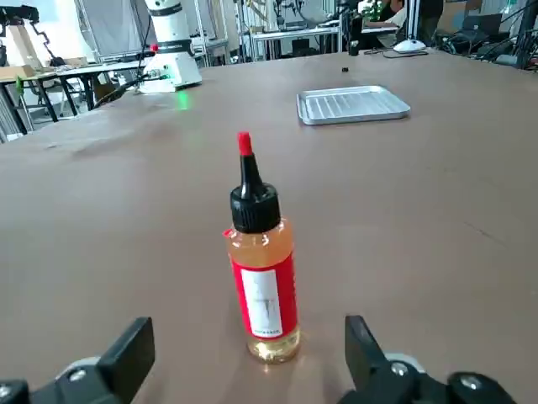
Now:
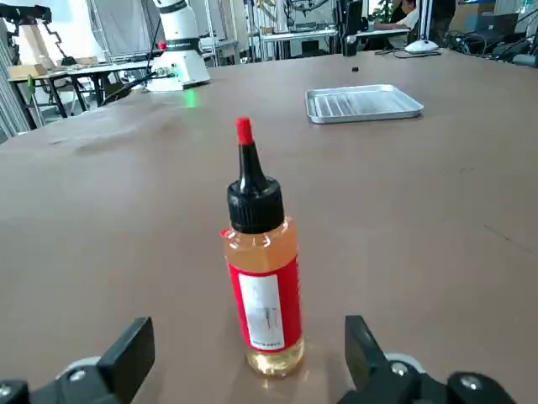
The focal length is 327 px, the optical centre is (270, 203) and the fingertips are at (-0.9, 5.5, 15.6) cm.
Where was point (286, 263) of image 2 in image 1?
[283, 258]
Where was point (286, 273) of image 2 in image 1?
[283, 268]
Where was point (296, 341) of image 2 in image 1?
[293, 329]
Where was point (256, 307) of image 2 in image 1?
[257, 299]
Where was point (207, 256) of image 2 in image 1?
[207, 254]
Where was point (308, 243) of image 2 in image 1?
[302, 241]
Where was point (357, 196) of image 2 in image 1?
[348, 195]
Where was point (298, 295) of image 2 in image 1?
[293, 287]
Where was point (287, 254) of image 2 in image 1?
[284, 251]
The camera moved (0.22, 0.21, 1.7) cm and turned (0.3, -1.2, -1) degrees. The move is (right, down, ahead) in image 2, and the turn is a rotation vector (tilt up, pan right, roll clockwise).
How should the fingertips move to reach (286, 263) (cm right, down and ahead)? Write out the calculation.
Same point in image 1: (283, 258)
Lens distortion: small
With the camera's turn undone = (283, 258) rotated by (-0.3, 1.2, 1) degrees = (289, 260)
Disparity in x = 289 - 286 = 3 px, too small to triangulate
Estimated depth ≈ 13.7 cm
Right of the camera = (x - centre x) * depth / focal length = (286 - 270) * 13.7 / 327 = 0.7 cm
Down from the camera = (y - centre y) * depth / focal length = (263 - 203) * 13.7 / 327 = 2.5 cm
From the fingertips = (right, down, depth) - fingertips = (0.7, 2.5, 13.7) - (-0.9, 5.5, 15.6) = (1.6, -3.0, -1.9) cm
If I closed now, would that point be between the fingertips? no
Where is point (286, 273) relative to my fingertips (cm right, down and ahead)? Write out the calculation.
Same point in image 1: (283, 268)
Lens distortion: small
With the camera's turn undone = (283, 268) rotated by (-0.3, 1.2, 1) degrees = (289, 270)
Disparity in x = 289 - 286 = 3 px, too small to triangulate
Estimated depth ≈ 13.8 cm
Right of the camera = (x - centre x) * depth / focal length = (286 - 270) * 13.8 / 327 = 0.7 cm
Down from the camera = (y - centre y) * depth / focal length = (273 - 203) * 13.8 / 327 = 3.0 cm
From the fingertips = (right, down, depth) - fingertips = (0.7, 3.0, 13.8) - (-0.9, 5.5, 15.6) = (1.6, -2.5, -1.8) cm
If I closed now, would that point be between the fingertips? no
